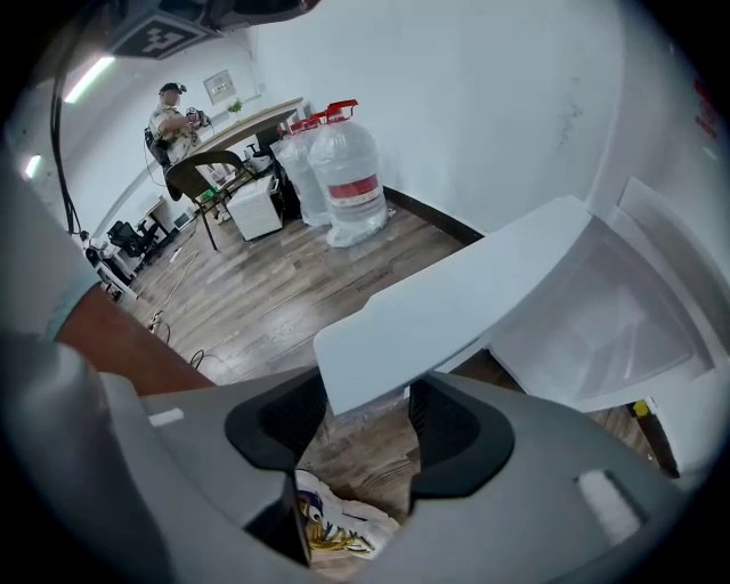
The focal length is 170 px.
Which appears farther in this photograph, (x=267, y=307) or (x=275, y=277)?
(x=275, y=277)

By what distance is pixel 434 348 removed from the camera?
0.080 meters

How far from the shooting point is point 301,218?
3.268 ft

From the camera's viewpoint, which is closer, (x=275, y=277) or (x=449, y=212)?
(x=449, y=212)

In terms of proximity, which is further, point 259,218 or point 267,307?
point 259,218

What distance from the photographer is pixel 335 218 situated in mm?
702

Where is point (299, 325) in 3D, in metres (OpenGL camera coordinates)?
(-0.213, -0.130, -0.530)

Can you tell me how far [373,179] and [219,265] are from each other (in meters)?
1.064

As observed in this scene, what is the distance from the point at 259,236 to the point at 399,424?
3.888 ft

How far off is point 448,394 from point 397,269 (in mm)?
543

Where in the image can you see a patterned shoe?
(332, 532)

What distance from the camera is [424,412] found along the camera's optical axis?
0.074m

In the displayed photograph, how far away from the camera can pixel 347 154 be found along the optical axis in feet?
1.618

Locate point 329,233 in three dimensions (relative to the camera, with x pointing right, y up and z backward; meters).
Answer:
(-0.163, 0.236, -0.749)

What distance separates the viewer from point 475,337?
0.256 ft

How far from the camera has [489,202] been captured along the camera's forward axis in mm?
422

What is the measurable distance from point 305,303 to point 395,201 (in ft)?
2.239

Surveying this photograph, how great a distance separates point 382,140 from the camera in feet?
2.142
